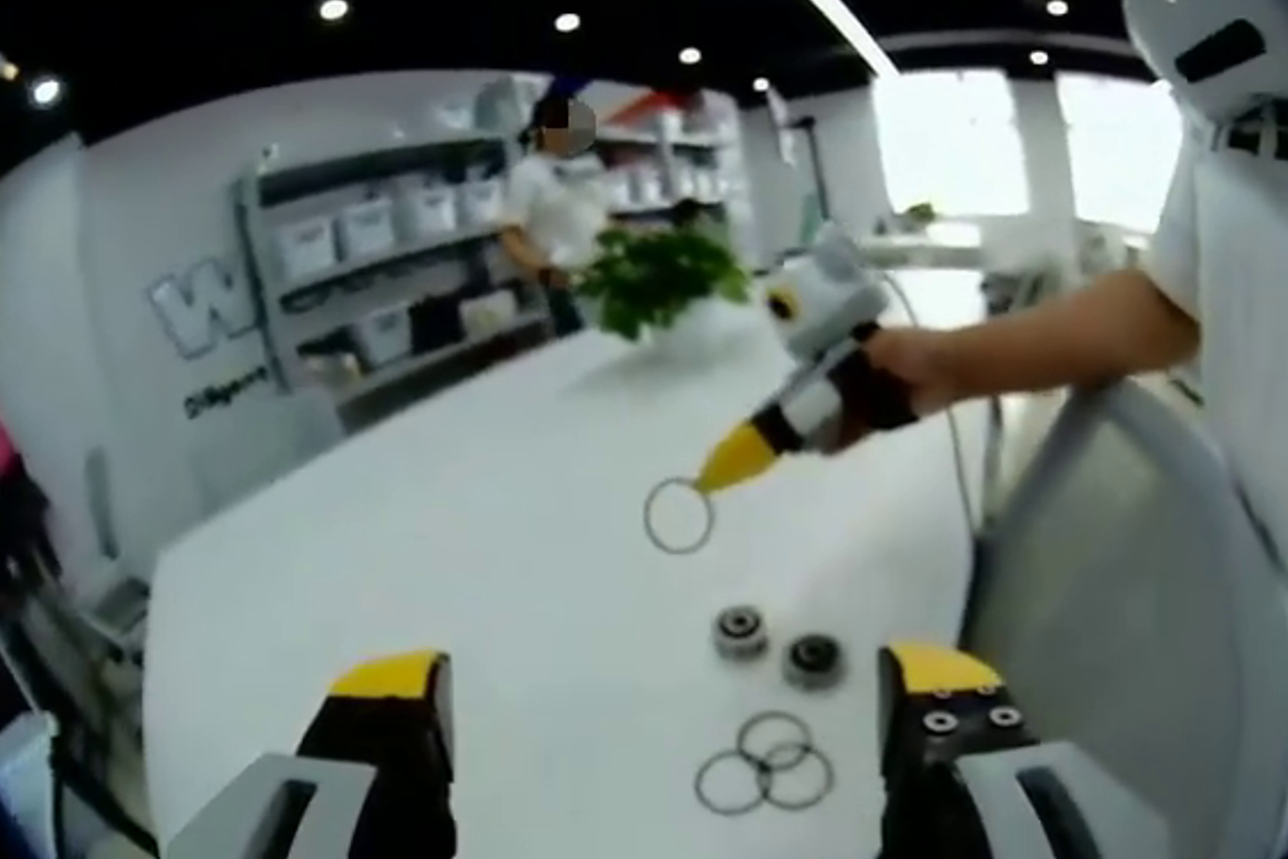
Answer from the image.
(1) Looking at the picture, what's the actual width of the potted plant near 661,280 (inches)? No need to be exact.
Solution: about 9 in
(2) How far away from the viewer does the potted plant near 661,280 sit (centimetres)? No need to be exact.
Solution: about 90 cm
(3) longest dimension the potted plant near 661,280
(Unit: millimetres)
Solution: about 348 mm
